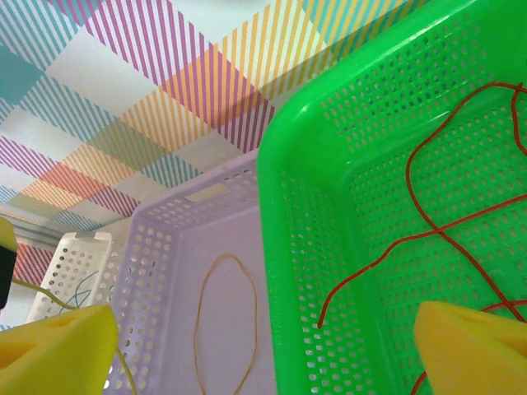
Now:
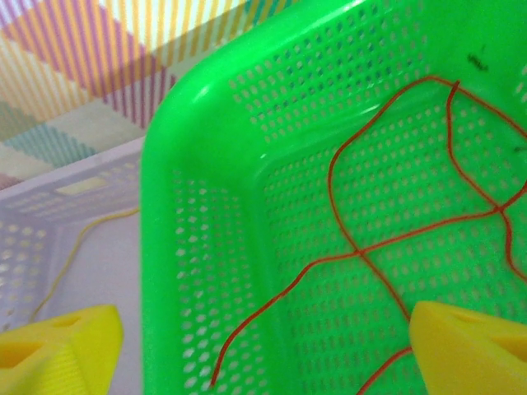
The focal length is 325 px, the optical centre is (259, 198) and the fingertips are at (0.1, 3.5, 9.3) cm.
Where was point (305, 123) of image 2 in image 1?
[383, 132]
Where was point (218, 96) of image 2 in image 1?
[313, 114]
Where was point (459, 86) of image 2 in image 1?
[523, 87]
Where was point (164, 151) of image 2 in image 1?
[273, 156]
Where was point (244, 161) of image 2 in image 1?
[333, 166]
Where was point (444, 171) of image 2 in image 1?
[513, 158]
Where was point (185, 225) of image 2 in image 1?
[292, 210]
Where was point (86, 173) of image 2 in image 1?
[214, 179]
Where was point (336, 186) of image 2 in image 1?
[414, 181]
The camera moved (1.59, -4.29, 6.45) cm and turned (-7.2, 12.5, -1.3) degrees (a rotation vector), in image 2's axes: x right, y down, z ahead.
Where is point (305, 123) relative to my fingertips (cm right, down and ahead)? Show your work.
In image 1: (383, 132)
Lens distortion: small
Without the rotation = (383, 132) rotated by (7.2, -12.5, 1.3) degrees = (311, 95)
Shift in y = 95 - 123 = -28 px
Pixels from centre = 95 - 198 = -103 px
Depth = (focal length * move down - pixels from centre * move ahead) / shift = (325 * (-4.29) - (-103) * 6.45) / (-28) = (-1394.25 - (-664.35)) / (-28) = -729.9 / (-28) = 26.1 cm
Right of the camera = (x - centre x) * depth / focal length = (305 - 259) * 26.1 / 325 = 3.7 cm
Down from the camera = (y - centre y) * depth / focal length = (123 - 198) * 26.1 / 325 = -6.0 cm
Offset = (right, down, depth) - fingertips = (3.7, -6.0, 26.1) - (0.1, 3.5, 9.3) = (3.6, -9.5, 16.8) cm
Is that point where the fingertips would close? no
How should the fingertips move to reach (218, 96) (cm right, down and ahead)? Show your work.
In image 1: (313, 114)
Lens distortion: small
Without the rotation = (313, 114) rotated by (7.2, -12.5, 1.3) degrees = (245, 71)
Shift in x = 245 - 218 = 27 px
Pixels from centre = 245 - 259 = -14 px
Depth = (focal length * move right - pixels from centre * move ahead) / shift = (325 * 1.59 - (-14) * 6.45) / 27 = (516.75 - (-90.3)) / 27 = 607.05 / 27 = 22.5 cm
Right of the camera = (x - centre x) * depth / focal length = (218 - 259) * 22.5 / 325 = -2.8 cm
Down from the camera = (y - centre y) * depth / focal length = (96 - 198) * 22.5 / 325 = -7.1 cm
Offset = (right, down, depth) - fingertips = (-2.8, -7.1, 22.5) - (0.1, 3.5, 9.3) = (-2.9, -10.6, 13.2) cm
Is that point where the fingertips would close? no
